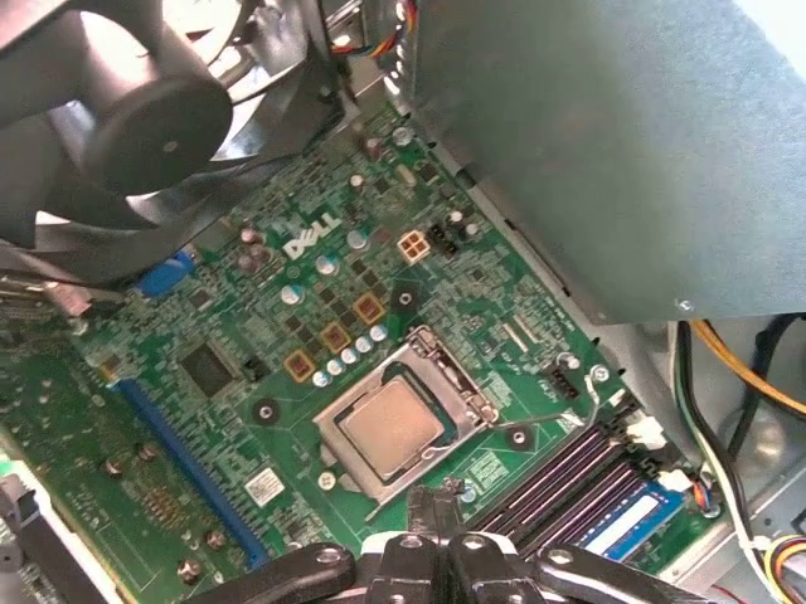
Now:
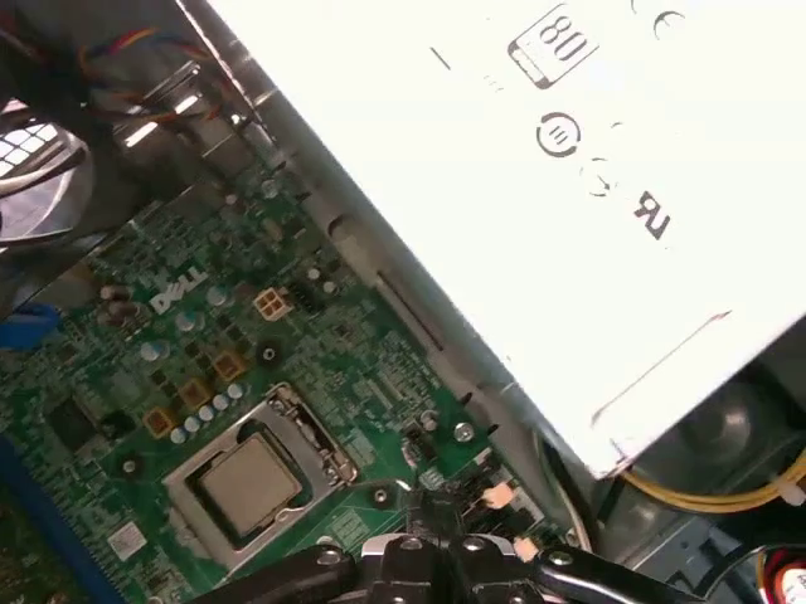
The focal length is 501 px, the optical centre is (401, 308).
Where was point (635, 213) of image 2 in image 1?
out of view
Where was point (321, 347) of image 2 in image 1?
[457, 292]
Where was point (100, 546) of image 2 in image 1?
[237, 493]
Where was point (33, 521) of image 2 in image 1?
[178, 464]
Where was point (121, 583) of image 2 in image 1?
[260, 529]
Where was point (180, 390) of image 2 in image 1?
[319, 334]
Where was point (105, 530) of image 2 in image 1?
[242, 476]
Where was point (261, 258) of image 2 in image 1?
[395, 204]
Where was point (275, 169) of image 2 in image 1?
[404, 118]
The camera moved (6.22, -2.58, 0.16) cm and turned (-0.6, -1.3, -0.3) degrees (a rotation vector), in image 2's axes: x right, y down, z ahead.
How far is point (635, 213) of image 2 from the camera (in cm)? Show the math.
Match in image 1: out of view, so can't triangulate
Depth ≈ 6.9 cm
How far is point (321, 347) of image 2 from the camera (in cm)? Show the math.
Match in image 1: (457, 292)
Lens distortion: small
Without the rotation = (457, 292) rotated by (0.6, 1.3, 0.3) degrees = (469, 287)
Disparity in x = 469 − 321 = 148 px
Pixels from centre = 469 − 401 = 68 px
Depth = (focal length × move right − pixels from centre × move ahead) ÷ disparity = (501 × 6.22 − 68 × 0.16) ÷ 148 = (3116.22 − 10.88) ÷ 148 = 3105.34 ÷ 148 = 21.0 cm
